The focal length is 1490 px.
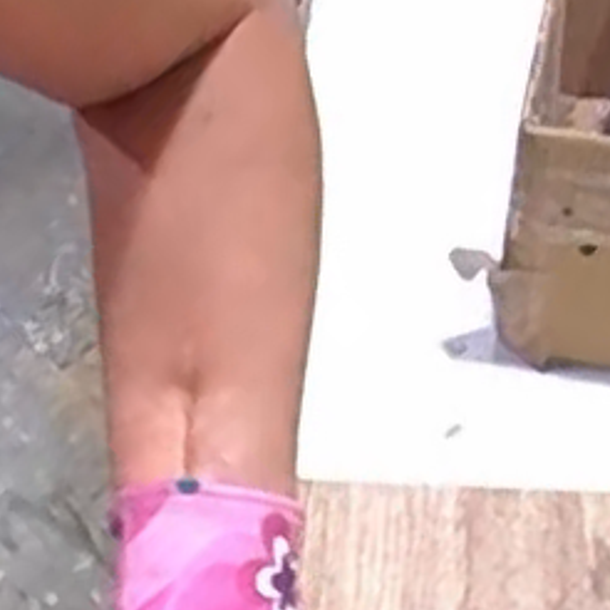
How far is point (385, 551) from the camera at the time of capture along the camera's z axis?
49.4 cm

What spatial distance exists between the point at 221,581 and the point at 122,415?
59 millimetres

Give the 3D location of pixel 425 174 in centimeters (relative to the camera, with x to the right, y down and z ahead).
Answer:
(10.6, -11.5, 130.9)

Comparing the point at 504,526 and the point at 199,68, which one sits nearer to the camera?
the point at 199,68

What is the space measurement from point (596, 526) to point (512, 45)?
766mm

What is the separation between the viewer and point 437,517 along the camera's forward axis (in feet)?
1.660

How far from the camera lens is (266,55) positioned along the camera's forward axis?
443 millimetres

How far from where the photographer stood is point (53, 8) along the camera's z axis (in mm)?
375

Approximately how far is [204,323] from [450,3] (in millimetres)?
891

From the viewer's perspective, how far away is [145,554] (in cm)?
38.6

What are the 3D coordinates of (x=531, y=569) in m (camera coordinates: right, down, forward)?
(0.075, 0.087, 0.489)

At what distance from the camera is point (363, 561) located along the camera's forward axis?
1.618 ft

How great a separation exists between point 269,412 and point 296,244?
1.92 inches

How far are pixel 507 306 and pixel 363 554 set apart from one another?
0.243 meters

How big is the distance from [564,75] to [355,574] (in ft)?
1.646

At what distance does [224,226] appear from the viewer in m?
0.417

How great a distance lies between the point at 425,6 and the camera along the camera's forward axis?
4.174 ft

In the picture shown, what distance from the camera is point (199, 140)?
421 mm

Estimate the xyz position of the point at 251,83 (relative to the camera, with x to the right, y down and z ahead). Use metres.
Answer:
(-0.015, -0.064, 0.431)

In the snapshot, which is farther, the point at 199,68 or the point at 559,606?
the point at 559,606
